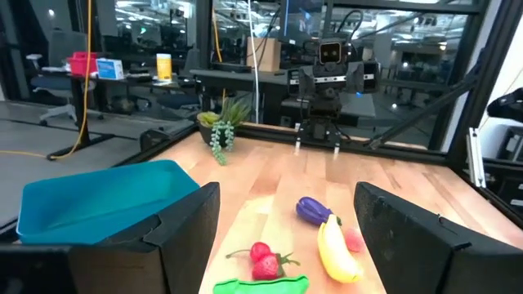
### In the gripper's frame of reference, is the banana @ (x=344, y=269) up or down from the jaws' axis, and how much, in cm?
Down: 16.0 cm.

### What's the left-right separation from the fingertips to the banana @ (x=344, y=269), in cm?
Right: 7.5 cm.

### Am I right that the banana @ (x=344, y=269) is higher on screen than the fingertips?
No.

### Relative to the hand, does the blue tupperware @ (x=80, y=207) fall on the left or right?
Left.

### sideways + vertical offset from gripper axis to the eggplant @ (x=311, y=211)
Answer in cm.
Right: 6.1 cm, then down: 16.7 cm.

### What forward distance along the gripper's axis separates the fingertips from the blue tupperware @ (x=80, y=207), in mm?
~222 mm.

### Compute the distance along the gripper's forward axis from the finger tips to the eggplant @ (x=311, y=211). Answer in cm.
~24.7 cm.

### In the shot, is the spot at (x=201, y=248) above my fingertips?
No.

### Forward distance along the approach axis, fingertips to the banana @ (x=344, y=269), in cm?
~12.3 cm.

